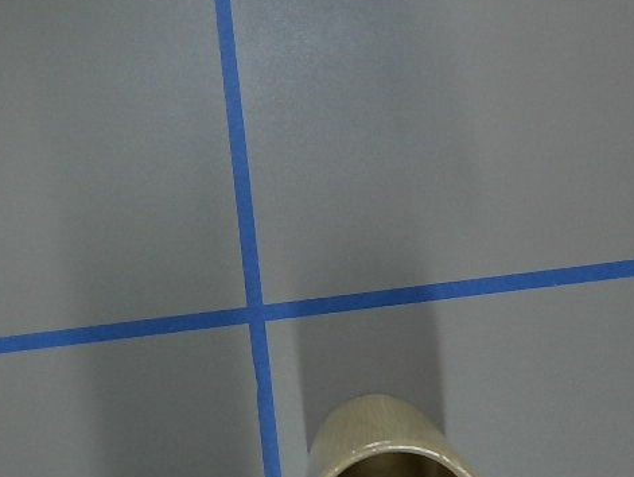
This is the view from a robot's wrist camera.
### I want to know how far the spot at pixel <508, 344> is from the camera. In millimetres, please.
Approx. 369 millimetres.

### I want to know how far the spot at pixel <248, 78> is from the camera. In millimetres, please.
Approx. 391 millimetres.

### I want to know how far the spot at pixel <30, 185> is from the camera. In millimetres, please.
Approx. 389 millimetres.

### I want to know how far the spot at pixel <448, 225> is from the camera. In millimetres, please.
Approx. 377 millimetres.

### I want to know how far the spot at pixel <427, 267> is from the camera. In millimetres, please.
Approx. 375 millimetres.

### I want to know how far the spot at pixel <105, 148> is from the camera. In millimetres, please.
Approx. 390 millimetres.

